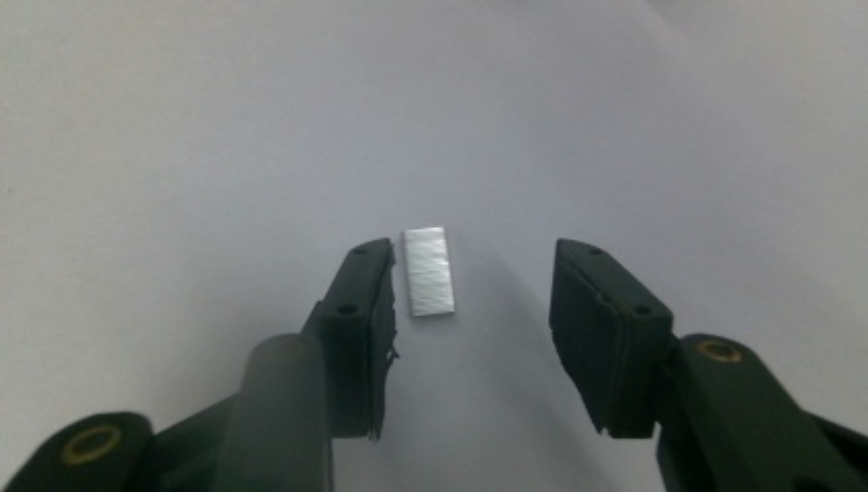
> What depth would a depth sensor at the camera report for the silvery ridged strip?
0.129 m from the camera.
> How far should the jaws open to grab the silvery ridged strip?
The silvery ridged strip: about 0.012 m.
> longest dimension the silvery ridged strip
Around 0.025 m, longest side.
